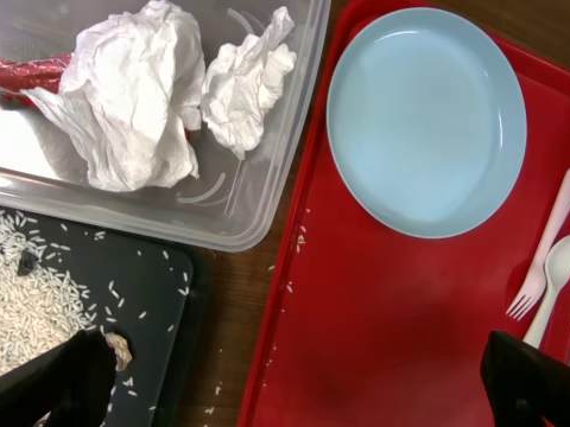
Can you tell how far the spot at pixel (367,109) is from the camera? roughly 31.0 centimeters
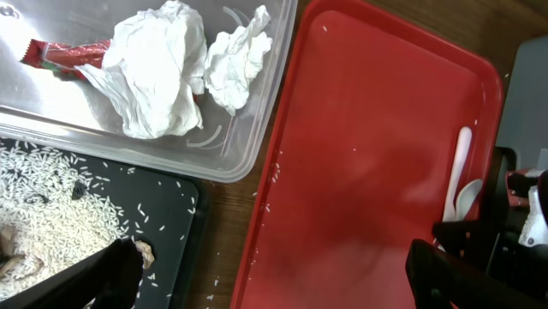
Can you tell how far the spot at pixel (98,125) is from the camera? roughly 25.2 centimeters
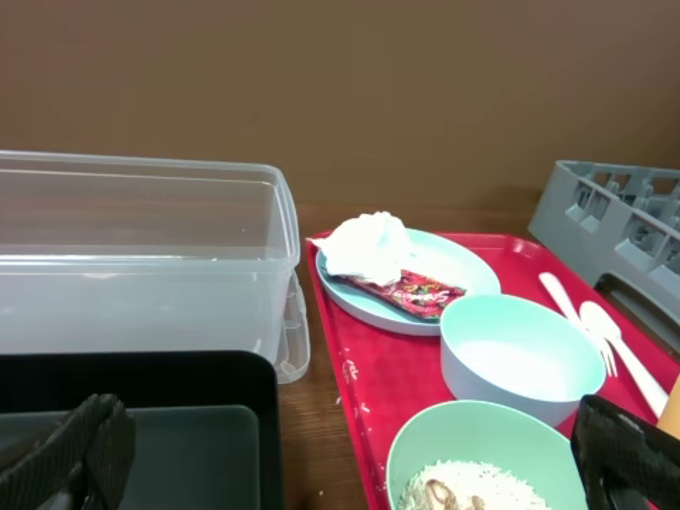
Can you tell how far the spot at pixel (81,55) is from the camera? roughly 49.7 centimeters
